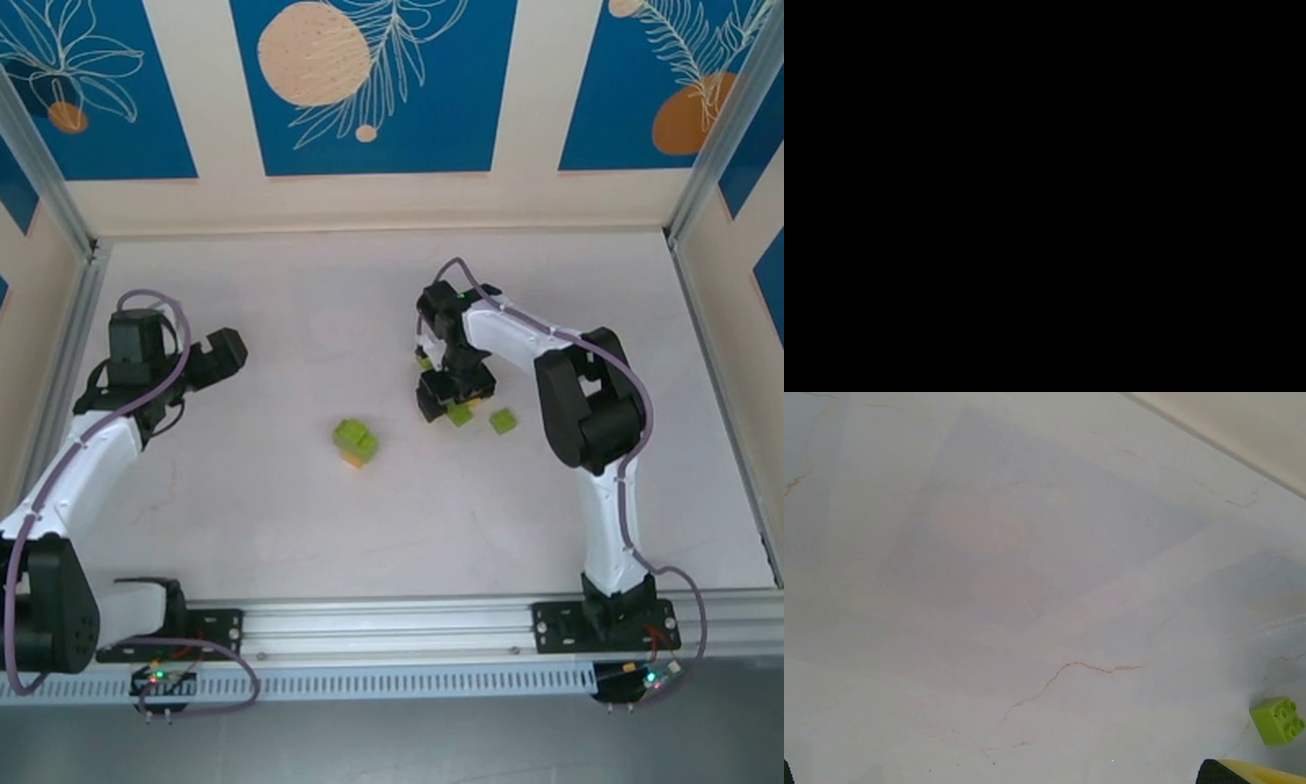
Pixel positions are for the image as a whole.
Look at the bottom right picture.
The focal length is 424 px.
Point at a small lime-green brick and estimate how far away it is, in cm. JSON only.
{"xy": [1277, 719], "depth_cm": 35.3}
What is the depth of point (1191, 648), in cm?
35.7
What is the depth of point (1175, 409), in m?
0.469
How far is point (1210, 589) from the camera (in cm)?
39.2
